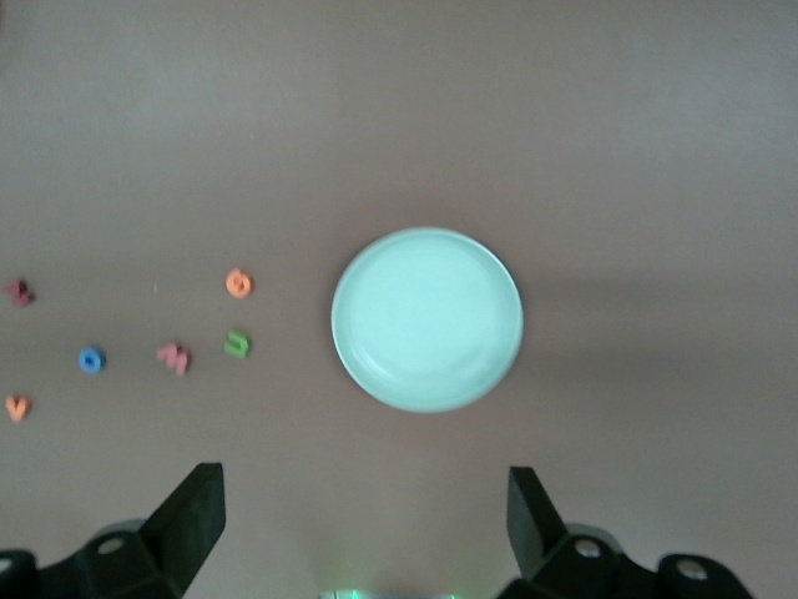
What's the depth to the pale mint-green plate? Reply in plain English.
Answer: That's 52.3 centimetres.
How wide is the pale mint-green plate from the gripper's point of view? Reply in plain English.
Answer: Roughly 20.0 centimetres.
